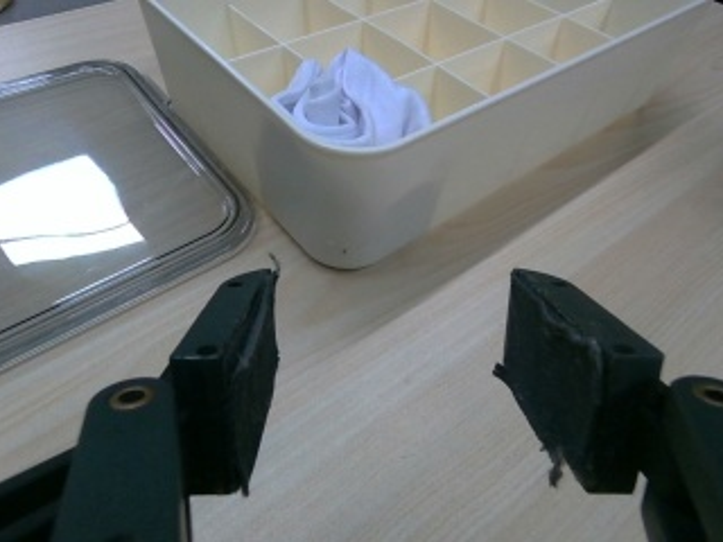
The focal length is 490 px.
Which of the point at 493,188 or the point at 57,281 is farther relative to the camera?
the point at 493,188

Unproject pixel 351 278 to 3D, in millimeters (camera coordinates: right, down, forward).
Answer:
(-5, 4, 230)

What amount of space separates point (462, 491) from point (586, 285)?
120mm

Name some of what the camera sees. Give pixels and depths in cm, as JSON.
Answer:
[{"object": "white cloth", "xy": [355, 102], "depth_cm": 19.7}]

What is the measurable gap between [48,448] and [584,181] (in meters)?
0.292

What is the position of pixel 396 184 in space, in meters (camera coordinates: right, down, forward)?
(0.013, -0.034, 0.190)

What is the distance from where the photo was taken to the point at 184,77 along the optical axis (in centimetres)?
24.7

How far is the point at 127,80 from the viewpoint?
0.320 m

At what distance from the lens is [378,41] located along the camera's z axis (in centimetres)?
28.8

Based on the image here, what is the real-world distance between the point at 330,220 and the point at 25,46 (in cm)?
30.8

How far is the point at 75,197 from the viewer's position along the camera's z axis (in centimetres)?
25.2

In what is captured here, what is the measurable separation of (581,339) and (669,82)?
1.254ft

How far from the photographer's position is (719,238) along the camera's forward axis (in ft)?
0.872

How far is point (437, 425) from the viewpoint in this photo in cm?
18.9

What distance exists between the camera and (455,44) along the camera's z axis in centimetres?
31.6

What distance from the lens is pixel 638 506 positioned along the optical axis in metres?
0.175

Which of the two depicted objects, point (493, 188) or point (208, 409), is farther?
point (493, 188)

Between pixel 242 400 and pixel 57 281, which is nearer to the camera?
pixel 242 400
